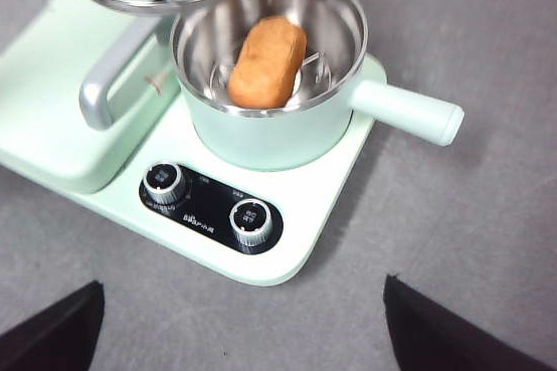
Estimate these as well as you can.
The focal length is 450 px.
How far do the arm's fingertips sit from the potato at (268, 61)? Answer in mm. 265 millimetres.
